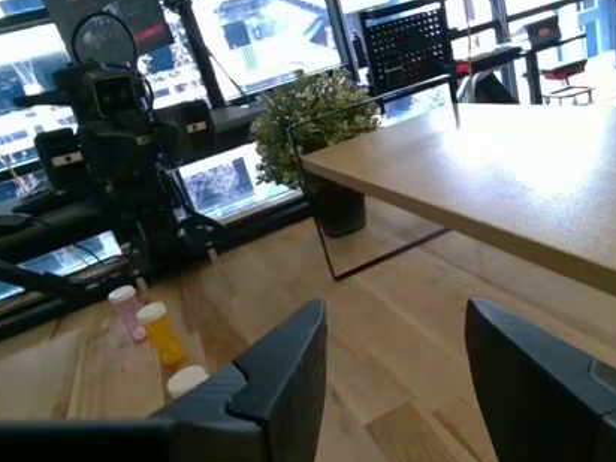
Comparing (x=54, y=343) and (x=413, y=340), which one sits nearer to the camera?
(x=413, y=340)

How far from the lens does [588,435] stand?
56mm

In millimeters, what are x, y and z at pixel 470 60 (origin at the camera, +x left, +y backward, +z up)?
(-867, -2508, 909)

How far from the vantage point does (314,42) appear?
2898 mm

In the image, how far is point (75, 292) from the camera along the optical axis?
2.337 feet

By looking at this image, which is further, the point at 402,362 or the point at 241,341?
the point at 241,341

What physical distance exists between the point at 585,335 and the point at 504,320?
0.325 m

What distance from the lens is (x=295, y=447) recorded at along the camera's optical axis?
0.074 meters

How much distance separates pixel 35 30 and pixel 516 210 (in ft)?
9.171

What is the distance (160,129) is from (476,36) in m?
3.132

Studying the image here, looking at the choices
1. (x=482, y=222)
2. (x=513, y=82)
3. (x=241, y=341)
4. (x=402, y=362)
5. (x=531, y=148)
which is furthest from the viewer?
(x=513, y=82)

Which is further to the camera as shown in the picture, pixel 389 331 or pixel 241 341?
pixel 241 341

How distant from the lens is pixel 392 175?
35.8cm

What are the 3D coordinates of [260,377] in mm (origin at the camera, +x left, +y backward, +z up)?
(7, -70, -21)

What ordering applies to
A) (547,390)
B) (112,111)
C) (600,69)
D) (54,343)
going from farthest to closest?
(600,69), (54,343), (112,111), (547,390)

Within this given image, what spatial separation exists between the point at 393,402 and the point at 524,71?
10.195 feet

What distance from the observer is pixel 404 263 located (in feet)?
1.806

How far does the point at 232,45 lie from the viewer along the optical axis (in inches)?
111.14

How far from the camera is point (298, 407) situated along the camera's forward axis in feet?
0.248

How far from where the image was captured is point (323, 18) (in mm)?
2873

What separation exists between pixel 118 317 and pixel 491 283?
471 millimetres

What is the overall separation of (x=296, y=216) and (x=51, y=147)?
36.8 cm

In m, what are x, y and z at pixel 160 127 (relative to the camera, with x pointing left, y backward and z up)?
(0.166, -0.574, 0.118)
